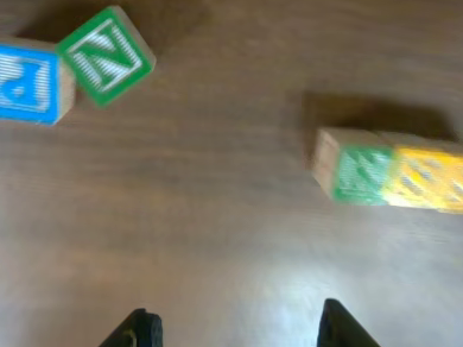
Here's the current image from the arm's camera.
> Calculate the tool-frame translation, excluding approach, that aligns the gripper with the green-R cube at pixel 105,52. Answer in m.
The in-plane displacement from the gripper axis to the green-R cube at pixel 105,52 amounts to 0.052 metres to the left and 0.053 metres up.
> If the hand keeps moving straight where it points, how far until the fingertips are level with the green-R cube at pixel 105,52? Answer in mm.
105 millimetres forward.
